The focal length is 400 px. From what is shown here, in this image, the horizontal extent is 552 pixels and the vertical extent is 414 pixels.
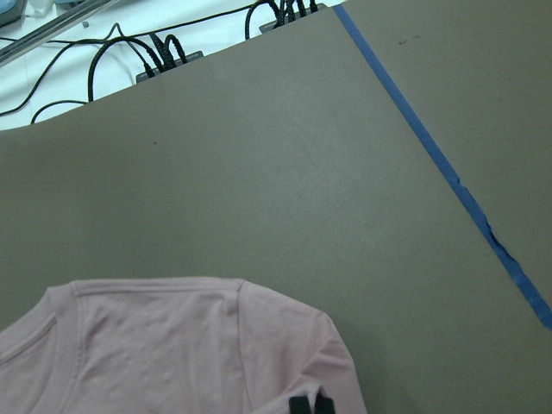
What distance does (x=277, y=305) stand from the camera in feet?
0.933

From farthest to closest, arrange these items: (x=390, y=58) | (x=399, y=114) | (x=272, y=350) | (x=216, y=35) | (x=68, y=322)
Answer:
1. (x=216, y=35)
2. (x=390, y=58)
3. (x=399, y=114)
4. (x=68, y=322)
5. (x=272, y=350)

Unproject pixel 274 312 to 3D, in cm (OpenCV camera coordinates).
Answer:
(-0.2, 7.6, 28.3)

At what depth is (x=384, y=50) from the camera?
378 millimetres

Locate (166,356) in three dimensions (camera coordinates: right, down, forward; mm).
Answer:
(-79, 107, 283)

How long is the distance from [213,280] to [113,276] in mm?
83

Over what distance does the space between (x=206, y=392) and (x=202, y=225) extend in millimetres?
124

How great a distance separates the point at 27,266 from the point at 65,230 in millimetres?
41

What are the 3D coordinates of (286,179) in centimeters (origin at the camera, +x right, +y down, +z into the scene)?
(0.8, -2.2, 33.3)

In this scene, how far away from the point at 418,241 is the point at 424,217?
0.020 metres

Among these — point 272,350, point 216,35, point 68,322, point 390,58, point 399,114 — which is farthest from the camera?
point 216,35

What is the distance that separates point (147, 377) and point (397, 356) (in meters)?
0.172

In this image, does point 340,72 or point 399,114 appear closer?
point 399,114

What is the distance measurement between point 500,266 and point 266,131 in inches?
8.41

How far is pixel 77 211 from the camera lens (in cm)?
34.5

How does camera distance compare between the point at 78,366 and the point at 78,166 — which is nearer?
the point at 78,366

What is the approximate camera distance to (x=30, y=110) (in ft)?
1.808

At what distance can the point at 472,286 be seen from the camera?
277 mm

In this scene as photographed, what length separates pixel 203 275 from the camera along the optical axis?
306 millimetres

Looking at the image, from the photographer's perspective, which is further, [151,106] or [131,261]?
[151,106]

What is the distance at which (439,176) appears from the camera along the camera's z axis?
316 mm

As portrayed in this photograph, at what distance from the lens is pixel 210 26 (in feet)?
1.884

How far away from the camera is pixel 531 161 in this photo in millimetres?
310
